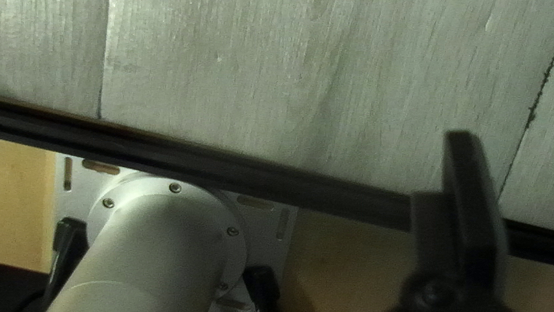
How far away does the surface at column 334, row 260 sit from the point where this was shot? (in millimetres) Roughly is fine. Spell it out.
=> Five hundred seventy-three millimetres
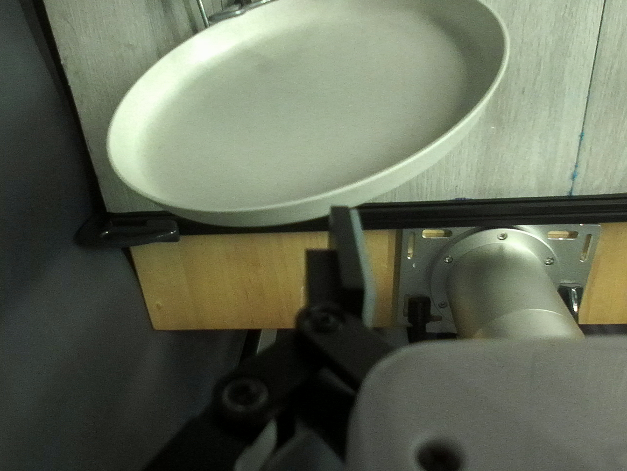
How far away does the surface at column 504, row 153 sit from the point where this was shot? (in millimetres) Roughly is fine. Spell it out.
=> Four hundred sixty-eight millimetres
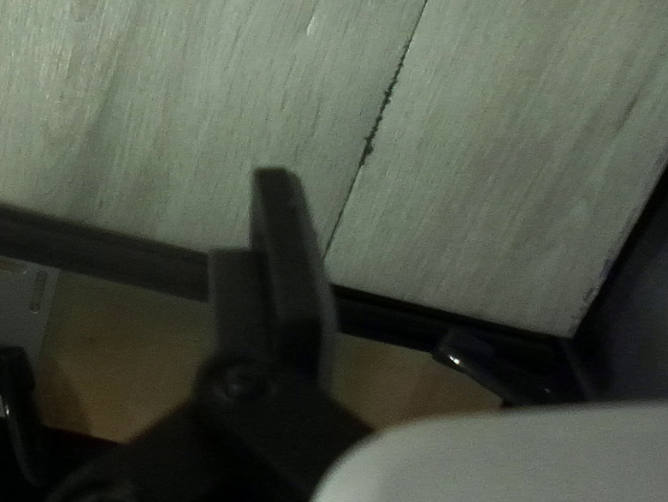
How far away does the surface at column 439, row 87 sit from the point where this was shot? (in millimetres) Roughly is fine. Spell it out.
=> Four hundred ninety-nine millimetres
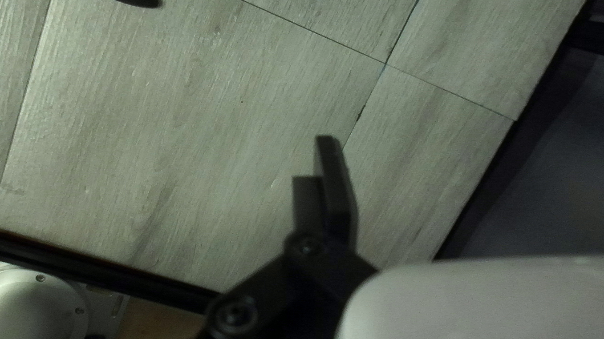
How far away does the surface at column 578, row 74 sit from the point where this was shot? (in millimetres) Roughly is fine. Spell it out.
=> Five hundred seventy-three millimetres
